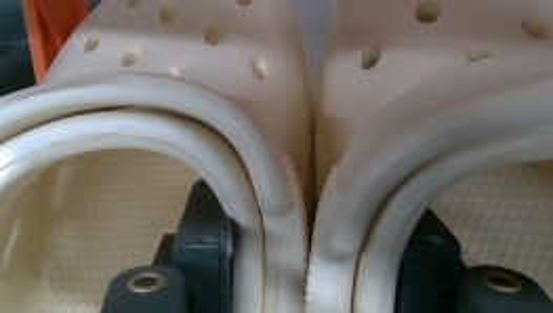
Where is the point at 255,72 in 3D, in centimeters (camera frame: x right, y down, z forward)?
(-0.5, -2.1, 11.4)

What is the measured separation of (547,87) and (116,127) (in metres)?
0.069

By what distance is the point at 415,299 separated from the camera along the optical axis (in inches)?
3.04

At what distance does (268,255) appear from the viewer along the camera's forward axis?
0.279 feet

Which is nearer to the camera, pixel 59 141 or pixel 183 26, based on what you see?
pixel 59 141

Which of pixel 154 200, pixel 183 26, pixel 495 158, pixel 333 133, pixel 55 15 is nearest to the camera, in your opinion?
pixel 495 158

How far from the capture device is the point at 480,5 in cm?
10.2

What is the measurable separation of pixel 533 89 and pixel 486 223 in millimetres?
80

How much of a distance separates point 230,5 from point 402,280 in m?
0.091

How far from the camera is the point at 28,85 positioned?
0.255 meters

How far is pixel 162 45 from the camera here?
123 mm

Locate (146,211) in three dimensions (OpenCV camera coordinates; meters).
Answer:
(-0.044, 0.019, 0.153)

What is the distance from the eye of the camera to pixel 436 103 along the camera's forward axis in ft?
0.230

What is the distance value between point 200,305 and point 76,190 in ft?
0.298

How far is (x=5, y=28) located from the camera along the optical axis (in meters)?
0.258

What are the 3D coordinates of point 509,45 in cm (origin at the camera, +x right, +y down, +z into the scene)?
(4.6, -2.2, 9.4)

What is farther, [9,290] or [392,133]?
[9,290]

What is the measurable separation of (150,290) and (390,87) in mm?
63

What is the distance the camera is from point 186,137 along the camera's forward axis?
8.2cm

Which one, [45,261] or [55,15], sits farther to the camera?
[55,15]

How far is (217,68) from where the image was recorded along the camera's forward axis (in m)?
0.110

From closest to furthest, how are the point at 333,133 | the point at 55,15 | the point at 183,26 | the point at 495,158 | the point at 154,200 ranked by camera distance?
the point at 495,158 → the point at 333,133 → the point at 183,26 → the point at 154,200 → the point at 55,15

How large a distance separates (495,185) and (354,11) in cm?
6.7
